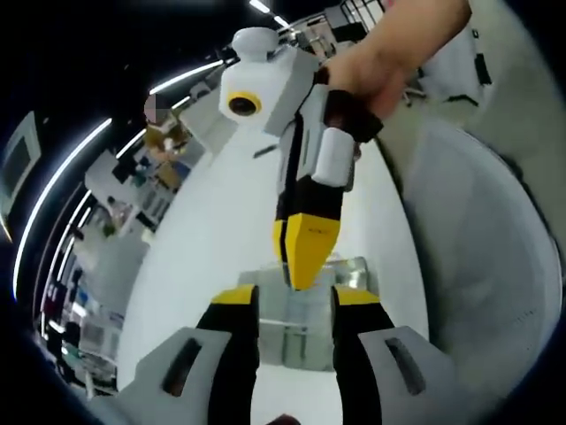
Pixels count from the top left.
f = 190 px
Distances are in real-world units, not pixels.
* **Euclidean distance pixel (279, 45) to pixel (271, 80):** 3.5 cm
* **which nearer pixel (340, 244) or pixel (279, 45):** pixel (279, 45)
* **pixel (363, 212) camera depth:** 34.4 cm
